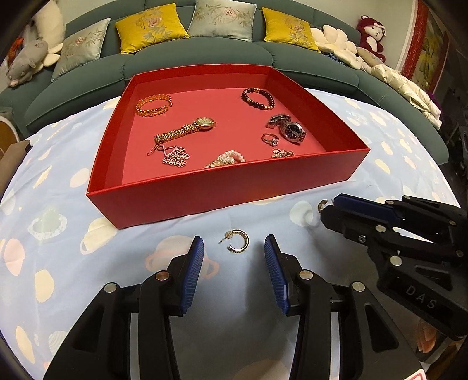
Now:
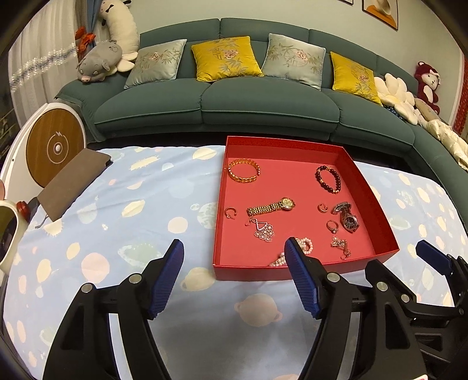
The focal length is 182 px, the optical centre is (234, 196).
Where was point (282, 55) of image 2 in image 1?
[209, 15]
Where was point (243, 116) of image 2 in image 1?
hidden
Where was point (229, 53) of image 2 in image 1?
[153, 21]
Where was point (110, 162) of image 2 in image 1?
[30, 147]
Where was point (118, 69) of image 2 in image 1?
[44, 64]
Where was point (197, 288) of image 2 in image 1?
[97, 247]
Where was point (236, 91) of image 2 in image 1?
[159, 53]
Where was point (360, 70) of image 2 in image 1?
[295, 21]
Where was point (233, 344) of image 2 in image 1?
hidden
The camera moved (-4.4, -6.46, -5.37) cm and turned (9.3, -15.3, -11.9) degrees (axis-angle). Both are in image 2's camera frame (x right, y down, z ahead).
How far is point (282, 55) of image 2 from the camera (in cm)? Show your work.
Same point in image 1: (209, 15)
Lens distortion: too large to triangulate
Depth by eye ≈ 89.5 cm
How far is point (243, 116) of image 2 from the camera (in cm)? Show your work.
Same point in image 1: hidden, so can't triangulate
Depth by eye ≈ 78.9 cm
